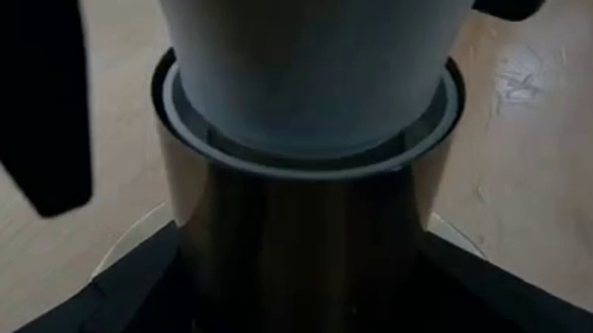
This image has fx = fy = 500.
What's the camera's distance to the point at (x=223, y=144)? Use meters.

Estimated at 0.06m.

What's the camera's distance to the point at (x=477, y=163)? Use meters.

Estimated at 0.16m.

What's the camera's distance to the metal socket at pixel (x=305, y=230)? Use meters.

Estimated at 0.06m.

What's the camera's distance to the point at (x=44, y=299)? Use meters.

Estimated at 0.12m.

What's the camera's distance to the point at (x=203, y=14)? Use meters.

Estimated at 0.05m.

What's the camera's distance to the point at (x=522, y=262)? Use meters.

Estimated at 0.13m.

